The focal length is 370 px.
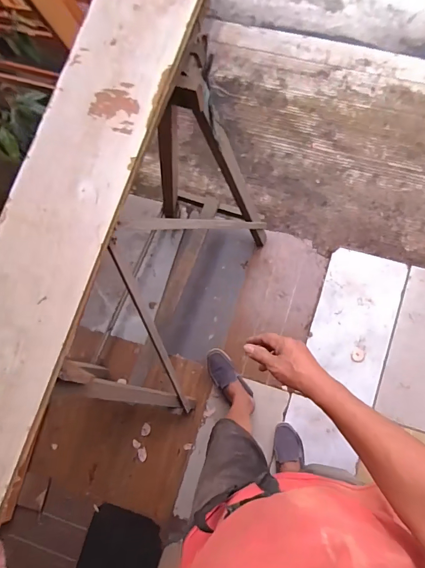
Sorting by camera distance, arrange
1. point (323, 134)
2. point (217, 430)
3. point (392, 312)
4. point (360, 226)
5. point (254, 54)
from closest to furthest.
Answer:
point (217, 430) → point (392, 312) → point (360, 226) → point (323, 134) → point (254, 54)

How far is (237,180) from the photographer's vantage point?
3.860 ft

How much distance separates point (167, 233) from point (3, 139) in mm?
701

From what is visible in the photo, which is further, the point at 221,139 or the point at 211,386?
the point at 211,386

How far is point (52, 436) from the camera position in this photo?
1.508 metres

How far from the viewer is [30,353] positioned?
2.012 feet

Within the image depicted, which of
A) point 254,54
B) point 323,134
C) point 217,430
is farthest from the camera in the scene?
point 254,54

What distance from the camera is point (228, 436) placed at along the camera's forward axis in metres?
0.853

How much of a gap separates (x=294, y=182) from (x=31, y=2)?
108.9 cm

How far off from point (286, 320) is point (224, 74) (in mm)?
1306

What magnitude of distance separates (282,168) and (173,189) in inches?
24.01

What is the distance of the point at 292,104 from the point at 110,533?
6.717 feet

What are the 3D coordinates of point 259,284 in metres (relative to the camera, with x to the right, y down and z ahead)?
(0.203, 0.019, 1.527)

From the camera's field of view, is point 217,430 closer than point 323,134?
Yes

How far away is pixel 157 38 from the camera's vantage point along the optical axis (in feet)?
2.373

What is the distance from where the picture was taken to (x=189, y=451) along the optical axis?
1.410m

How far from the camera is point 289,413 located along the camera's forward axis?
141.4 cm

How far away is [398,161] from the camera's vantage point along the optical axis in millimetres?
1646

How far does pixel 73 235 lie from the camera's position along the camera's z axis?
0.657 metres

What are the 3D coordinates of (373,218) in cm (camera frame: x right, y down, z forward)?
(69.0, -25.8, 154.9)

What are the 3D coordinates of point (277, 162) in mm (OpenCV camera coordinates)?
(309, -528, 1726)

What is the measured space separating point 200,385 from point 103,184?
3.243 feet

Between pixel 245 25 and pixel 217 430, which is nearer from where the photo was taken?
pixel 217 430
